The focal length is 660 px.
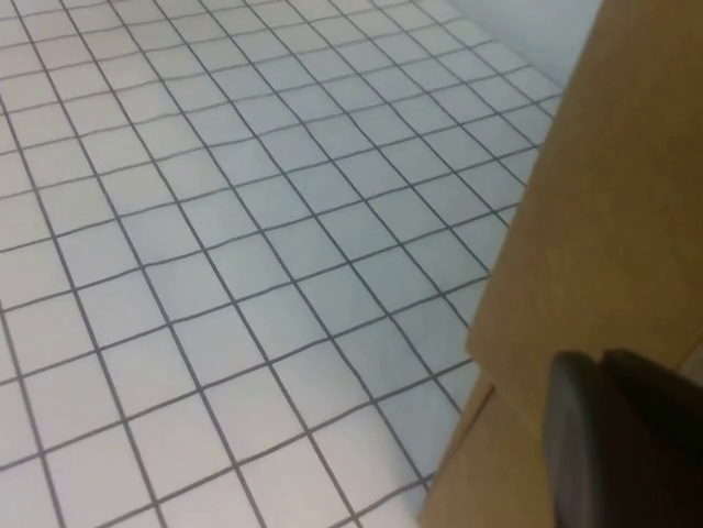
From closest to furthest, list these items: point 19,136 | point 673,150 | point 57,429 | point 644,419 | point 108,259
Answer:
point 644,419, point 673,150, point 57,429, point 108,259, point 19,136

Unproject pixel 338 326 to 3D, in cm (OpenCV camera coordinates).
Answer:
(-0.2, 3.3, 40.5)

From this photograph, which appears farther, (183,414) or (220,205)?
(220,205)

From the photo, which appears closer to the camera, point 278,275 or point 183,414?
point 183,414

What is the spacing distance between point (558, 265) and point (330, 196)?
316 mm

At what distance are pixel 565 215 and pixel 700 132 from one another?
44 millimetres

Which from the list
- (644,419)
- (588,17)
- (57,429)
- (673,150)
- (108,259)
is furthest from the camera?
(588,17)

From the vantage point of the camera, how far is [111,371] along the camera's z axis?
0.367 meters

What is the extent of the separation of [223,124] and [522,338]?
0.385m

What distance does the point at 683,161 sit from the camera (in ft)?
0.464

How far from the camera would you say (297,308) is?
0.410m

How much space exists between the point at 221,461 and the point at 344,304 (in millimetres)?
127

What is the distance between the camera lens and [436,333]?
409 millimetres

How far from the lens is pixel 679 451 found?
80 millimetres

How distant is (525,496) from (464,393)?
0.153 metres

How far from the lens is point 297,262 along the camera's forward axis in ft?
1.436

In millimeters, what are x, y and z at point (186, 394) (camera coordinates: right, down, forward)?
(-85, 67, 361)

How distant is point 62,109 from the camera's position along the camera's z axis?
52.5 cm

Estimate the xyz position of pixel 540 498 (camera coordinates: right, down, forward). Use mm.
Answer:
(64, 74, 217)

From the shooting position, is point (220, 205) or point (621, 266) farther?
point (220, 205)

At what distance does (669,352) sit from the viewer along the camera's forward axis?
15.3 centimetres

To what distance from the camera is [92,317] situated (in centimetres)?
39.0

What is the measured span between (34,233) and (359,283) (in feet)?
0.694
